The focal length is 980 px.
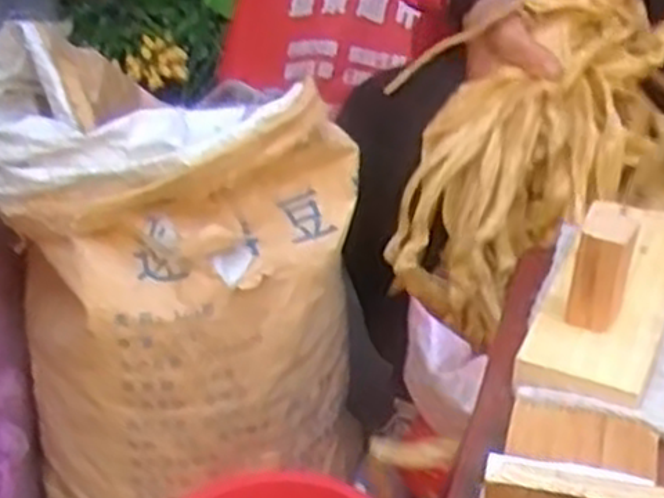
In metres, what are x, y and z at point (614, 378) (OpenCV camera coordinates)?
(0.167, 0.077, 0.594)

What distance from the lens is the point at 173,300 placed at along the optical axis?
79.0 centimetres

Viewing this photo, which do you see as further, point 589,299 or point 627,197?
point 627,197

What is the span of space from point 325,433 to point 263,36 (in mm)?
987

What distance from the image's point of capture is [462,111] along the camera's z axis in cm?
87.4

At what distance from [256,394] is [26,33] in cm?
36.4

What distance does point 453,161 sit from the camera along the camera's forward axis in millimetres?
877

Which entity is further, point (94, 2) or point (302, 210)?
point (94, 2)

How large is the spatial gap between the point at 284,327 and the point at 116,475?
0.205 metres

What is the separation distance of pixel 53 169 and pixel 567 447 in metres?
0.446

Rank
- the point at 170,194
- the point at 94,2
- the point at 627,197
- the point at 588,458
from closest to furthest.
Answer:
1. the point at 588,458
2. the point at 170,194
3. the point at 627,197
4. the point at 94,2

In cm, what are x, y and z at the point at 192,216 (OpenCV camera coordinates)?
(-11.5, -2.7, 80.6)

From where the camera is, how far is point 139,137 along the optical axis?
0.789 m

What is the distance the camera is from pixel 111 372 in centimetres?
79.8

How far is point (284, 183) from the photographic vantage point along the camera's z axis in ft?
2.798

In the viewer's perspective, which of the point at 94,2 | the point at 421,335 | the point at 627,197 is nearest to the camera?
the point at 421,335

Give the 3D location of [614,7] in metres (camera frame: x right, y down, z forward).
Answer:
(0.247, -0.211, 0.910)

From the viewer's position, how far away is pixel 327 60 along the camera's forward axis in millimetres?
1669

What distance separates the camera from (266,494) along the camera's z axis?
88.3 centimetres

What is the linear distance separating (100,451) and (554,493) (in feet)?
1.701

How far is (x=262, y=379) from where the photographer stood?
0.836m

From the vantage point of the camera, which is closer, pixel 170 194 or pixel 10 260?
pixel 170 194

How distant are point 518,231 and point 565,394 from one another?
336 mm
